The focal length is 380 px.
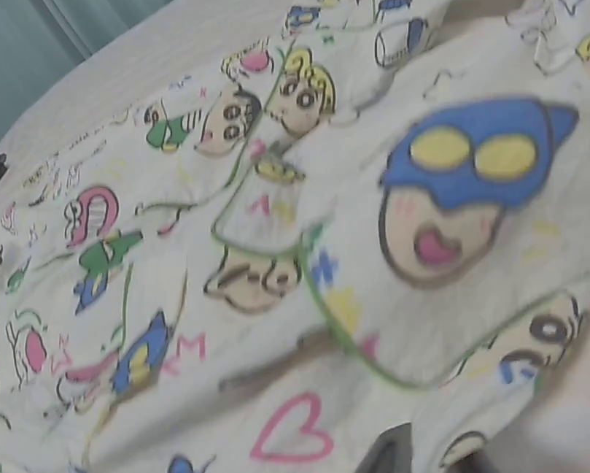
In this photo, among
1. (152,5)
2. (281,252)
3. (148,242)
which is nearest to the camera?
(281,252)

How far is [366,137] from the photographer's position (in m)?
0.156

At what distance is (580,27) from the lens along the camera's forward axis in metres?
0.128

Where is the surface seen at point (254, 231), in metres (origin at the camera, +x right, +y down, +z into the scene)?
(-0.016, -0.002, 0.157)

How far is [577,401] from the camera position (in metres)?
0.069

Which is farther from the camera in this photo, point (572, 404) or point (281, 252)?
point (281, 252)

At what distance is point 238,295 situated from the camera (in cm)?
14.4

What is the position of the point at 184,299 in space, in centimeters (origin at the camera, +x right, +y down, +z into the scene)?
(-4.5, 2.5, 15.5)

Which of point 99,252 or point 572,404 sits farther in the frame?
point 99,252

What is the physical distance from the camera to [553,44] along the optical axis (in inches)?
5.24

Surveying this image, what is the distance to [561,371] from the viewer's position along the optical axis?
7.5cm

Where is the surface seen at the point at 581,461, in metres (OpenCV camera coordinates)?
(0.061, 0.053, 0.061)

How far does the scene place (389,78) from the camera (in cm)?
17.0

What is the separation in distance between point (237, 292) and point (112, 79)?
0.693m

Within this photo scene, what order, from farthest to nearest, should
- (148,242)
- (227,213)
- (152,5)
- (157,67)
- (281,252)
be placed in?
(152,5) > (157,67) > (148,242) > (227,213) > (281,252)

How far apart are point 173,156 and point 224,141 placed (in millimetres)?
42

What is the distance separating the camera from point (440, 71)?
0.154m

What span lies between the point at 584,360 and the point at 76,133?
627 mm

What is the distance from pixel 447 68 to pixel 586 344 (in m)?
0.132

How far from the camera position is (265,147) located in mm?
182

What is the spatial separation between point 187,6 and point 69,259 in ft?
2.890

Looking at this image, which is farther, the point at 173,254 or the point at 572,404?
the point at 173,254
